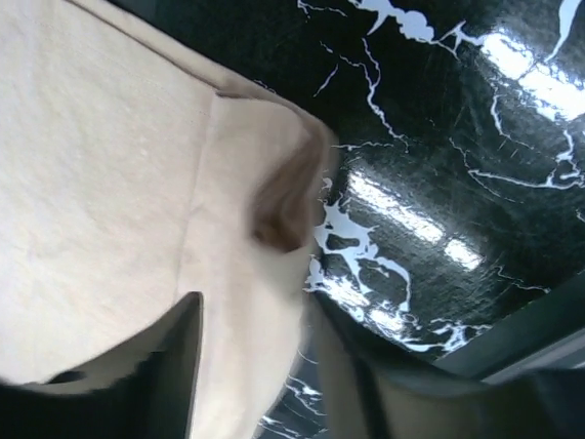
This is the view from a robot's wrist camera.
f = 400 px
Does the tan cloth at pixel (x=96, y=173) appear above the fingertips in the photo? yes
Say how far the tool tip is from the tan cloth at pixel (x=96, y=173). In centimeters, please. 14.5
